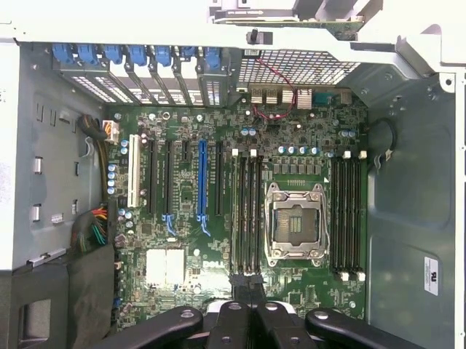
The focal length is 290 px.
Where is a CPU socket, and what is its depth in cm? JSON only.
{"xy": [296, 234], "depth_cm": 35.5}
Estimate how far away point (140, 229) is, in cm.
35.1
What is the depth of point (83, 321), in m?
0.257
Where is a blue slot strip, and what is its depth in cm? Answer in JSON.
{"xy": [86, 50], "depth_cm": 23.1}
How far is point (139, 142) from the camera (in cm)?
34.7
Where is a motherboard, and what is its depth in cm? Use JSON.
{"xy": [226, 193], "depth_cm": 35.6}
